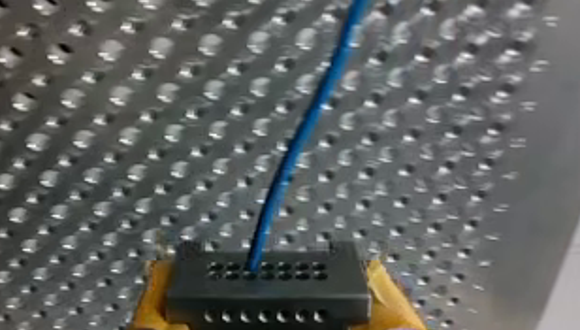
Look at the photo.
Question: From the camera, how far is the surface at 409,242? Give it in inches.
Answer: Estimated at 12.6 inches.

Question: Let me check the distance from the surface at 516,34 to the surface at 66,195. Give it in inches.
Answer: I get 8.5 inches.

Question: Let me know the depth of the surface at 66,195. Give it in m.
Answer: 0.269 metres, roughly.

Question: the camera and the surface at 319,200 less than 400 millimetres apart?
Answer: yes

